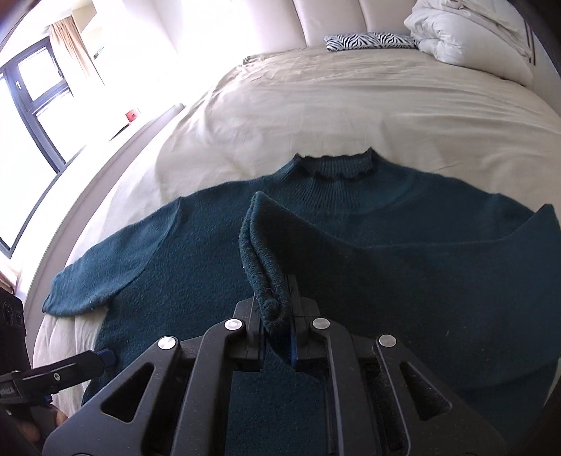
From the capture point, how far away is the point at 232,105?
0.484 meters

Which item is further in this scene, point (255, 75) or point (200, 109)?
point (255, 75)

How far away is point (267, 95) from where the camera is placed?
46.2 centimetres

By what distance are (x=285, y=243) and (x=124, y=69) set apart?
2327mm

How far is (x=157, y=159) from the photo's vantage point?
39.0 cm

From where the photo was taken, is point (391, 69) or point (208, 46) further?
point (208, 46)

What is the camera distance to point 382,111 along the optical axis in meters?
0.280

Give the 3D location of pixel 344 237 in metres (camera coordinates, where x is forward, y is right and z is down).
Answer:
(0.161, 0.054, 0.009)

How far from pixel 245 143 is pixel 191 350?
301mm

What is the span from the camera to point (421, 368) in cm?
4.7

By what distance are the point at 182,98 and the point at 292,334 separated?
1988mm

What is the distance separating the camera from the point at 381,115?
27.2cm

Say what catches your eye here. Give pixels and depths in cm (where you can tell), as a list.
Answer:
- window (31, 91)
- beige bedspread (350, 105): 31.9 cm
- folded white duvet (466, 35)
- zebra-print pillow (367, 41)
- dark green knitted sweater (182, 252)

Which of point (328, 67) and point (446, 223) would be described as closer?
point (446, 223)

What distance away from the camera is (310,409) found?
0.291 feet

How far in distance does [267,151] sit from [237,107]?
0.861ft

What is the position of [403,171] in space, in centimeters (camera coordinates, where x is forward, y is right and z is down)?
(19.0, 13.2, -5.6)

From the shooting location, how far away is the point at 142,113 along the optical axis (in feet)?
5.515
